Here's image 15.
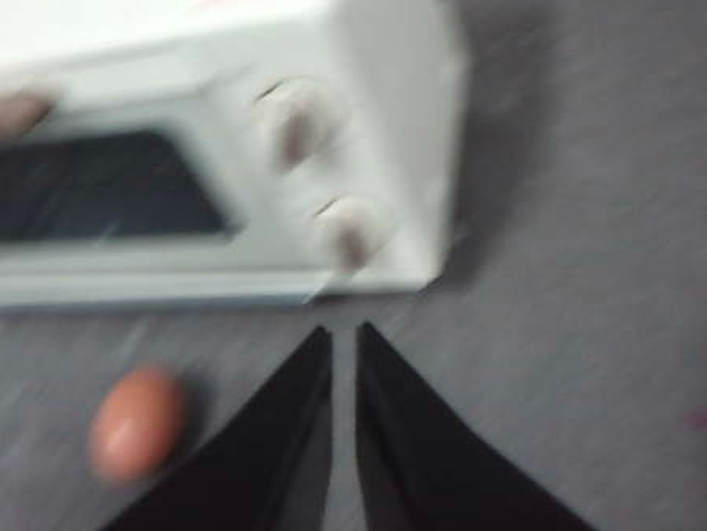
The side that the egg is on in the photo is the left.
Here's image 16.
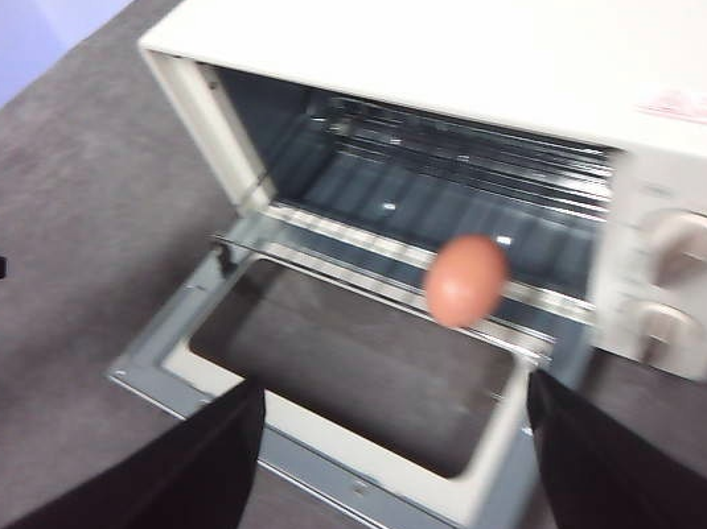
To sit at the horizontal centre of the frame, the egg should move left.
